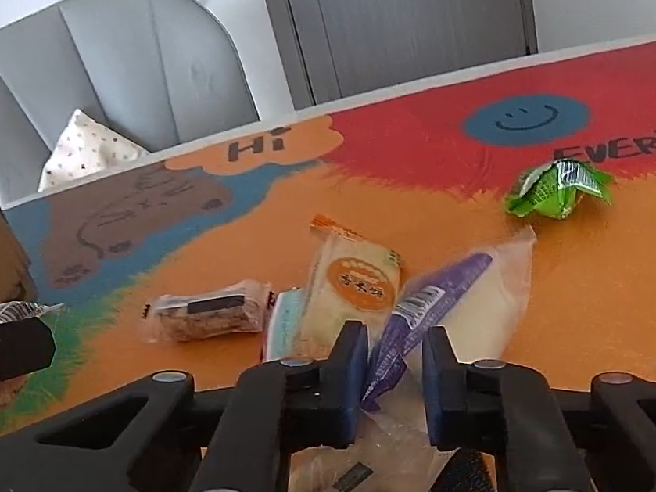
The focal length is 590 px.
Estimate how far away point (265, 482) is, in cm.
6.1
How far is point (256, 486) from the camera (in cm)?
6.0
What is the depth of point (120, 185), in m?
0.46
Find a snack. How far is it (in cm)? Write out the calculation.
Pixel: (547, 190)
Edges: (549, 162), (566, 216)
Size in the image = √((566 − 549)² + (216 − 162)²) = 57 px
Actual size ≈ 2.9 cm
Distance = focal length × actual size / size in the image = 590 × 2.9 / 57 = 30.0 cm
